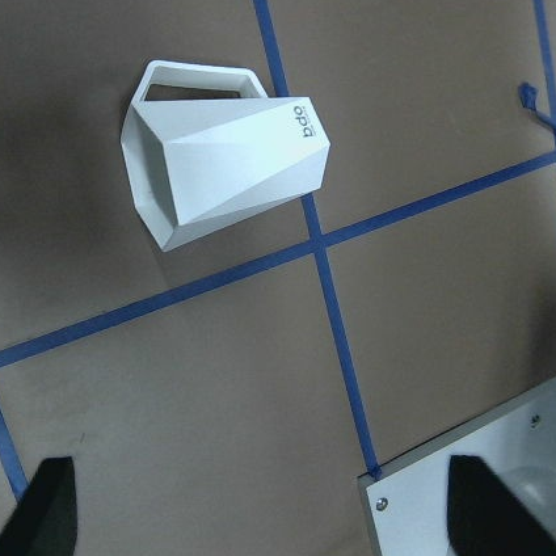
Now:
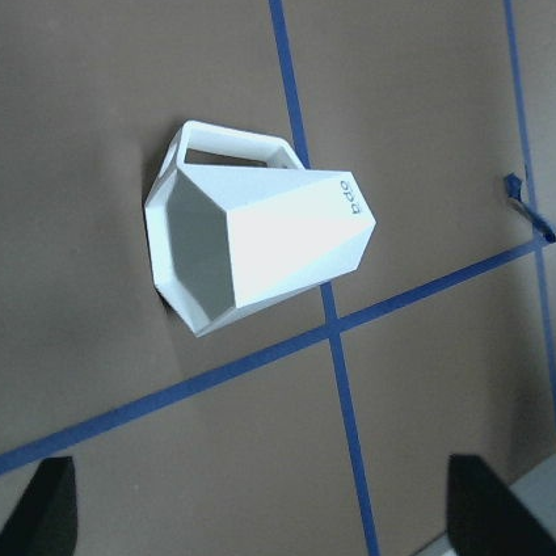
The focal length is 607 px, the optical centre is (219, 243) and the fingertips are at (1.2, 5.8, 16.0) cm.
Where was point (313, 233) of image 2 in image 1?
[258, 157]
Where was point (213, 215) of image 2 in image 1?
[157, 146]
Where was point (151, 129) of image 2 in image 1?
[123, 70]
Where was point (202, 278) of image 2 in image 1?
[166, 202]
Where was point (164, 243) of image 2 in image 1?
[140, 171]
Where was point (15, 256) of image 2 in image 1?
[8, 189]
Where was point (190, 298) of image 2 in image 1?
[163, 219]
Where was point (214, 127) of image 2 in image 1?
[179, 64]
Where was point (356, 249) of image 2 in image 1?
[312, 170]
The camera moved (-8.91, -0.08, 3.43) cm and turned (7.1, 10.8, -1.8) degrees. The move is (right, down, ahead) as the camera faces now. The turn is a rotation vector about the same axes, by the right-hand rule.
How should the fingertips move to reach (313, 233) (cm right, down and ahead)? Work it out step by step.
Match in image 1: (258, 157)
Lens distortion: small
Without the rotation = (258, 157) rotated by (-7.1, -10.8, 1.8) degrees = (145, 232)
Shift in x = 145 - 313 = -168 px
Pixels from centre = 145 - 219 = -74 px
Depth = (focal length · move right - pixels from centre · move ahead) / shift = (607 · (-8.91) - (-74) · 3.43) / (-168) = (-5408.37 - (-253.82)) / (-168) = -5154.55 / (-168) = 30.7 cm
Right of the camera = (x - centre x) · depth / focal length = (313 - 219) · 30.7 / 607 = 4.8 cm
Down from the camera = (y - centre y) · depth / focal length = (233 - 243) · 30.7 / 607 = -0.5 cm
From the fingertips = (right, down, depth) - fingertips = (4.8, -0.5, 30.7) - (1.2, 5.8, 16.0) = (3.6, -6.3, 14.7) cm
Between the fingers? no
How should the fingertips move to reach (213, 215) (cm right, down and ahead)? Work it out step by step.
Match in image 1: (157, 146)
Lens distortion: small
Without the rotation = (157, 146) rotated by (-7.1, -10.8, 1.8) degrees = (41, 216)
Shift in x = 41 - 213 = -172 px
Pixels from centre = 41 - 219 = -178 px
Depth = (focal length · move right - pixels from centre · move ahead) / shift = (607 · (-8.91) - (-178) · 3.43) / (-172) = (-5408.37 - (-610.54)) / (-172) = -4797.83 / (-172) = 27.9 cm
Right of the camera = (x - centre x) · depth / focal length = (213 - 219) · 27.9 / 607 = -0.3 cm
Down from the camera = (y - centre y) · depth / focal length = (215 - 243) · 27.9 / 607 = -1.3 cm
From the fingertips = (right, down, depth) - fingertips = (-0.3, -1.3, 27.9) - (1.2, 5.8, 16.0) = (-1.5, -7.1, 11.9) cm
Between the fingers? no
